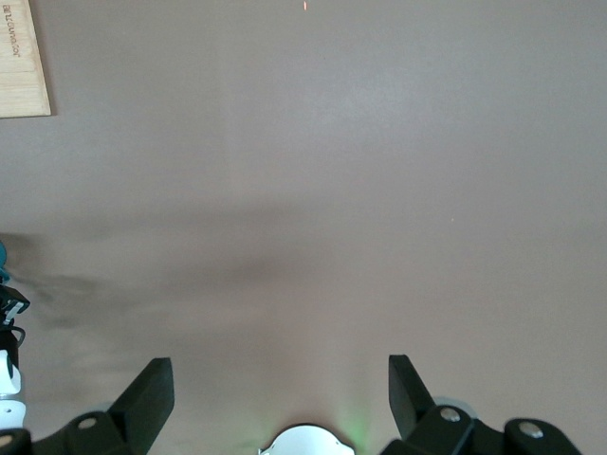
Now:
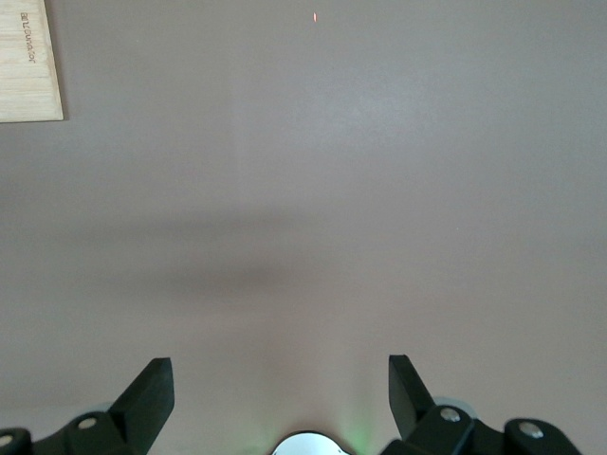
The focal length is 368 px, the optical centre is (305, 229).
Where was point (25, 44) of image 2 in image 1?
[8, 37]
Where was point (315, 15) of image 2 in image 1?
[305, 4]
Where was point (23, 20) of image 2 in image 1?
[5, 12]
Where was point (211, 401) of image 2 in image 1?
[208, 395]
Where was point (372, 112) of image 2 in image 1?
[365, 102]
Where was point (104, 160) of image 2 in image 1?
[94, 156]
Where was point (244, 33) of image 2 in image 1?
[233, 23]
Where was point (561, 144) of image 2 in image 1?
[557, 132]
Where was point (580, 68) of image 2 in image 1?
[577, 54]
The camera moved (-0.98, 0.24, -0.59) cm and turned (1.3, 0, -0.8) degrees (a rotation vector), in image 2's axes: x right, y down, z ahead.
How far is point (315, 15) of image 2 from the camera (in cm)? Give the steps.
Match in image 1: (305, 4)
Lens distortion: small
With the camera's turn undone = (305, 4) rotated by (-1.3, 0, 0.8) degrees = (308, 15)
Parallax in x = 308 - 315 = -7 px, too small to triangulate
Depth ~ 56.5 cm
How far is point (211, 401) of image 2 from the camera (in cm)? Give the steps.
Match in image 1: (208, 395)
Lens distortion: small
With the camera's turn undone = (208, 395) rotated by (-1.3, 0, 0.8) degrees = (205, 404)
Parallax in x = 205 - 211 = -6 px, too small to triangulate
Depth ~ 69.7 cm
